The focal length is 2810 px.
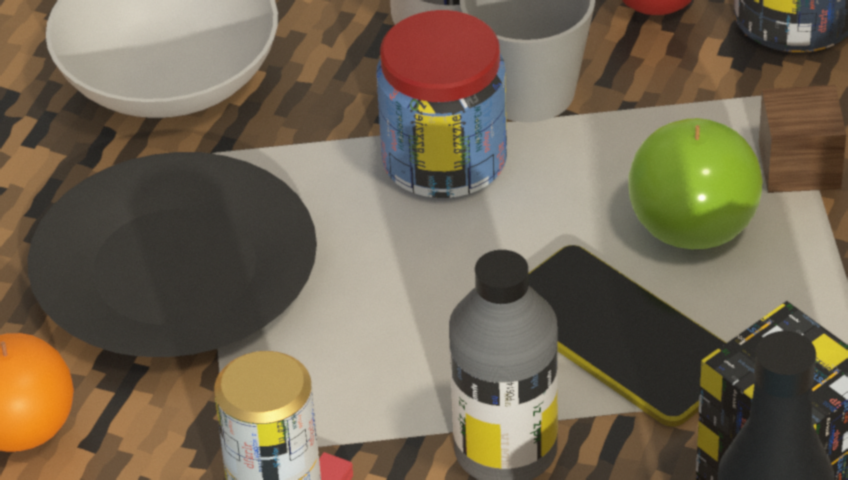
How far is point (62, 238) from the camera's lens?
1.784 m

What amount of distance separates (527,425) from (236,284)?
24.6cm

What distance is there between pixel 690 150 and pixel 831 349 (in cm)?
22.1

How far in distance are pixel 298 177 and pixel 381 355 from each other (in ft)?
0.556

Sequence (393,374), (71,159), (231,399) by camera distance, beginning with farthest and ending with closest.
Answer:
(71,159), (393,374), (231,399)

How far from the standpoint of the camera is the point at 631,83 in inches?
74.35

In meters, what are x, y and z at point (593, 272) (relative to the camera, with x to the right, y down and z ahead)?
(0.106, 0.020, 1.752)

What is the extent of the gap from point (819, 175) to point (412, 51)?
10.76 inches

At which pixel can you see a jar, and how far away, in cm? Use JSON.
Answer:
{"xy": [442, 104], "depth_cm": 175.6}

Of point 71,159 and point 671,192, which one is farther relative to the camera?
point 71,159

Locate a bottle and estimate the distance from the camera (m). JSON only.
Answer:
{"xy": [504, 373], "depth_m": 1.575}

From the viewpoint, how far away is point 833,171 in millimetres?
1797

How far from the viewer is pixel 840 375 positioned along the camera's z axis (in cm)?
153.7

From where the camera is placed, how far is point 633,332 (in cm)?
171.4

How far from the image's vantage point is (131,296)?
5.766 feet

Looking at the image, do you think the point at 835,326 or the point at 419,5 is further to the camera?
the point at 419,5

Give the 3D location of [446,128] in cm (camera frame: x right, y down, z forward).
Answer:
(1.4, -7.0, 176.5)

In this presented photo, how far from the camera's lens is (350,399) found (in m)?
1.695

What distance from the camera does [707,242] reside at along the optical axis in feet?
5.718
